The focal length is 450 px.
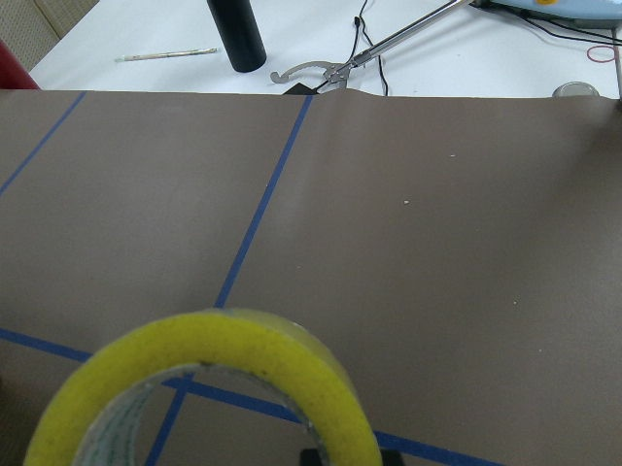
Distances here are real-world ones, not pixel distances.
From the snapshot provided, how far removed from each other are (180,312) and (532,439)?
329 mm

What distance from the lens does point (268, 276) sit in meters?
0.459

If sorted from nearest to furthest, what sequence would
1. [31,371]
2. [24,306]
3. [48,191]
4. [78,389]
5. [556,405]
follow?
[78,389]
[556,405]
[31,371]
[24,306]
[48,191]

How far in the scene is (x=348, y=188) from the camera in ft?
1.655

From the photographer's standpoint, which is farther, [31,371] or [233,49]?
[233,49]

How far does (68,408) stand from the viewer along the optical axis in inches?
4.50

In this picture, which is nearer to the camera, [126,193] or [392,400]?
[392,400]

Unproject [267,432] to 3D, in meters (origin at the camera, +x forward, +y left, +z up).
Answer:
(0.369, 0.036, -0.166)

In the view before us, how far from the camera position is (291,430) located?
36.5cm

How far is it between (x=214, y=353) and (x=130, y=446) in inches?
2.28

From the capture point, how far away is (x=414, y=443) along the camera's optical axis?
341 millimetres

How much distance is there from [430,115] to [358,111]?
0.298ft

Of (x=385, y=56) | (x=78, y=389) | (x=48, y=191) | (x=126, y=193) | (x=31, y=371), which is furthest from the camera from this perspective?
(x=385, y=56)

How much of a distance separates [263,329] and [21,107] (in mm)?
850

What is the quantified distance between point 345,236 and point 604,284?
0.234 m

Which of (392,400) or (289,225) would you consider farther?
(289,225)

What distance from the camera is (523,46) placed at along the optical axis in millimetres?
740

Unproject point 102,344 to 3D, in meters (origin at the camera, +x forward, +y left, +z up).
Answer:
(0.453, 0.211, -0.114)

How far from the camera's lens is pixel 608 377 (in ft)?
1.109

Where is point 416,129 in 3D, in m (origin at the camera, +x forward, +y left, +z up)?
(0.535, -0.126, 0.122)

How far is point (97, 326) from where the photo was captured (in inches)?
18.40

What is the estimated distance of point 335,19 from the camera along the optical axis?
2.947 feet

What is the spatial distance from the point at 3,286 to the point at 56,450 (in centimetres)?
51.4
